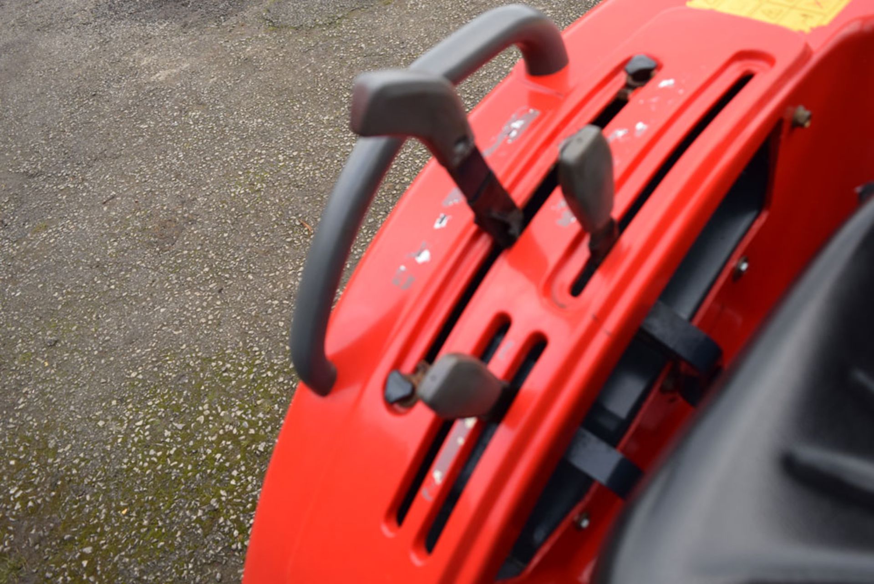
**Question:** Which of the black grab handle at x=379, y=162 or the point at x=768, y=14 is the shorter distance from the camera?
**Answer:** black grab handle at x=379, y=162

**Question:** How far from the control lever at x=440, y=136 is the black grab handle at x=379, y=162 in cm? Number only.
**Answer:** 7.3

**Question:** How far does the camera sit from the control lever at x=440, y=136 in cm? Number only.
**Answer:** 57.5

